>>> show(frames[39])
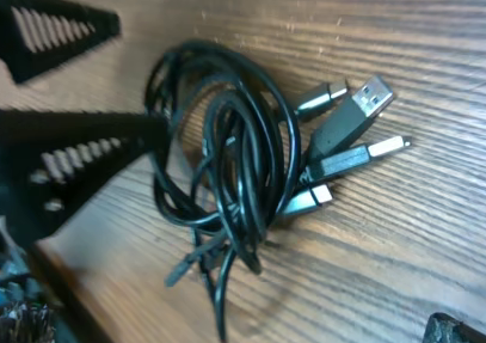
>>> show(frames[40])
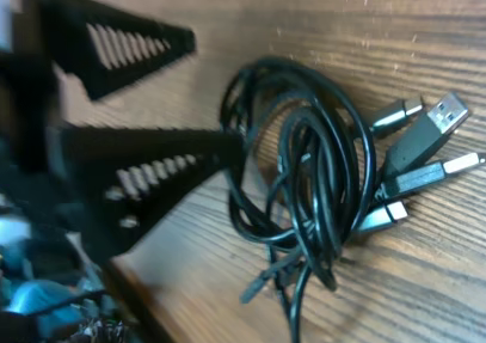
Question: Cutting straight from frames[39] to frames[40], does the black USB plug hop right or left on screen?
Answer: right

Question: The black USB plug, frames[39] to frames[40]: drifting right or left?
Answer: right

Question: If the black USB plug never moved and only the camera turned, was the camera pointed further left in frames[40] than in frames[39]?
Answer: yes

